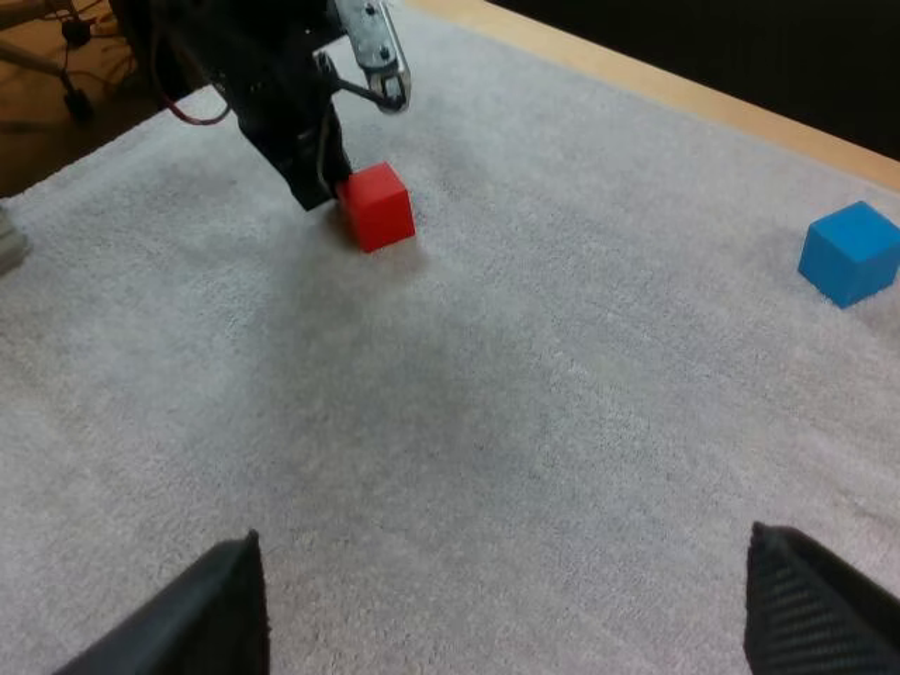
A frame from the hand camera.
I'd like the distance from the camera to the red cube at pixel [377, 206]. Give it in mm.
roughly 574 mm
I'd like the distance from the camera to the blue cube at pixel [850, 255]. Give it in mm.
roughly 494 mm
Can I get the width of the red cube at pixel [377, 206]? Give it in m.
roughly 0.045 m
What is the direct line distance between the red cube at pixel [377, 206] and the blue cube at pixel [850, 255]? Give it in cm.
roughly 29.3 cm
